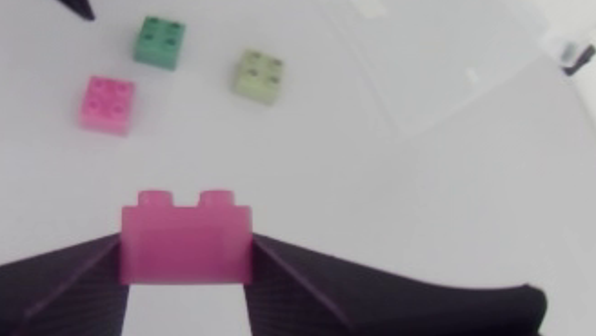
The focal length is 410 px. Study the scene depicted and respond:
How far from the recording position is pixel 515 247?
36.3cm

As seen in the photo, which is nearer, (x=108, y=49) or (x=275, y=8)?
(x=108, y=49)

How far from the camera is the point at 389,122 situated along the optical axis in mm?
349

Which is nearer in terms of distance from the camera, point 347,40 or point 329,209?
point 329,209

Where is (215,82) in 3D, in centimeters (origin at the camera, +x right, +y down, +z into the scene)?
(-6.0, -6.3, 29.7)

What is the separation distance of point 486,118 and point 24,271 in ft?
1.437

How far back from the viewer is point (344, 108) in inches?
13.20

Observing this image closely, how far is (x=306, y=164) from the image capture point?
302 millimetres

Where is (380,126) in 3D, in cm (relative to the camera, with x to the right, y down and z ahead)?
(7.0, -3.4, 34.3)

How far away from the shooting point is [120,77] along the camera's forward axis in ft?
0.882

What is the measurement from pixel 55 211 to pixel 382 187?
0.773 ft

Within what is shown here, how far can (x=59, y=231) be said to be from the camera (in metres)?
0.217

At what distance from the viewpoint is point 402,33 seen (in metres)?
0.385

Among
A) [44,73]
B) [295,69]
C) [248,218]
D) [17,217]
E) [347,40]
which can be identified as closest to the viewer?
[248,218]

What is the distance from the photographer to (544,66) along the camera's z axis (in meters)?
0.528

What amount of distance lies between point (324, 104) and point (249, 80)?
0.071 metres

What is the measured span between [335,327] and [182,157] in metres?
0.232

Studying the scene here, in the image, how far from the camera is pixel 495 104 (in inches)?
16.87

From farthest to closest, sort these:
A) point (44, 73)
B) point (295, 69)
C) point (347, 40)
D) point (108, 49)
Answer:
point (347, 40)
point (295, 69)
point (108, 49)
point (44, 73)

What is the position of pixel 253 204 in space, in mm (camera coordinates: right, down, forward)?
(-29, 24, 274)

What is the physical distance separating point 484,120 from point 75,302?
0.427m

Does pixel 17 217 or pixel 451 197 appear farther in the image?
pixel 451 197

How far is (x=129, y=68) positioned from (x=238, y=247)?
0.224 meters
